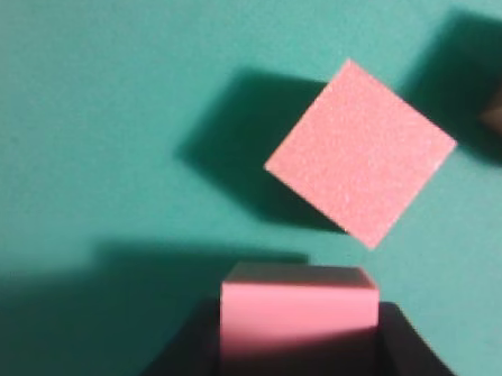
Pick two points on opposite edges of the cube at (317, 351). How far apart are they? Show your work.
True size ≈ 2.9 cm
Endpoints: (221, 348), (374, 353)
Size in the image = √((374 - 221)² + (353 - 348)²) = 153 px
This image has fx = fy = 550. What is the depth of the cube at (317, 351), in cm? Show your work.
Distance from the camera = focal length × true size / size in the image = 550 × 2.9 / 153 = 10.4 cm
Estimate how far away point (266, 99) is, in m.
0.155
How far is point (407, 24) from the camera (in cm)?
15.6
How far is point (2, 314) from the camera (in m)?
0.152
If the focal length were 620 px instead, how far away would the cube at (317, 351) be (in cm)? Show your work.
Distance from the camera = focal length × true size / size in the image = 620 × 2.9 / 153 = 11.8 cm
